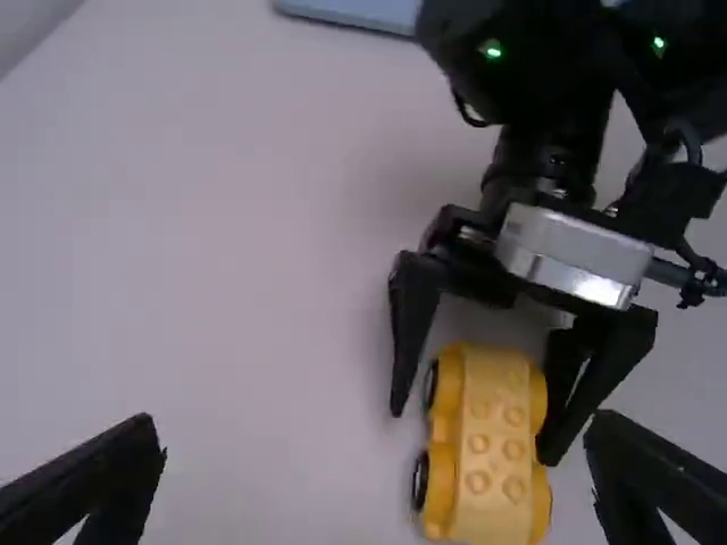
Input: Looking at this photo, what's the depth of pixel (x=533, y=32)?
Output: 7.2 inches
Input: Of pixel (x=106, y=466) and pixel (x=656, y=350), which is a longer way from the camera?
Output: Pixel (x=656, y=350)
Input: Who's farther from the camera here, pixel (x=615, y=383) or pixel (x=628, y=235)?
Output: Pixel (x=615, y=383)
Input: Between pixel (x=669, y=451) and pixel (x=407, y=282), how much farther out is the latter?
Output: 5.2 inches
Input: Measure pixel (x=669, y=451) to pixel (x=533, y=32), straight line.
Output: 6.7 inches
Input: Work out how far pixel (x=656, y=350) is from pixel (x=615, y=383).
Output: 3.8 inches
